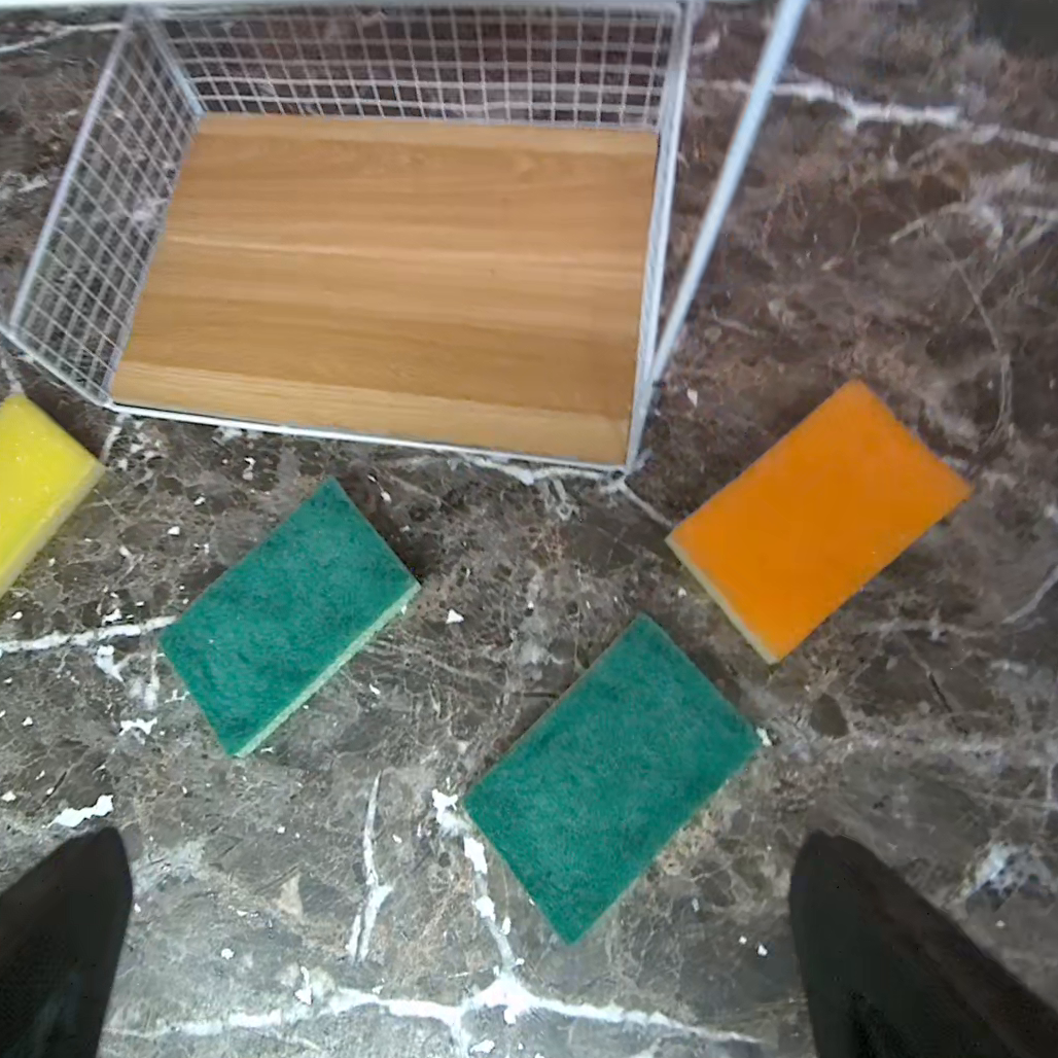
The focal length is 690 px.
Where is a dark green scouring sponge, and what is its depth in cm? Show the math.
Pixel: (637, 745)
Edge pixels: (514, 875), (705, 678)
Span in pixels = sqrt((705 - 514)**2 + (875 - 678)**2) = 274 px
Physical span ~ 11.4 cm
Depth = focal length * physical span / span in pixels = 690 * 11.4 / 274 = 28.7 cm
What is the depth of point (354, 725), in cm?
34.0
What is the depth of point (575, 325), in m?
0.37
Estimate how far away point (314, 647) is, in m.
0.33
